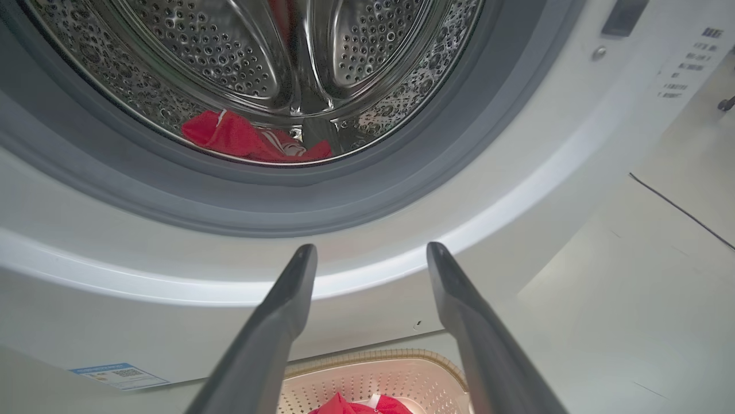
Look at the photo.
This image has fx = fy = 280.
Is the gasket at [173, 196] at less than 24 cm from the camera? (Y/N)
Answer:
Y.
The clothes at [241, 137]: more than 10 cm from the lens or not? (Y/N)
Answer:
Y.
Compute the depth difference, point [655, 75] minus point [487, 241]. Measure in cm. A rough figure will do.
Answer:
About -10 cm.
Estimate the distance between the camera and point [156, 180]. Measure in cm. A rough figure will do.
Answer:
About 17 cm.
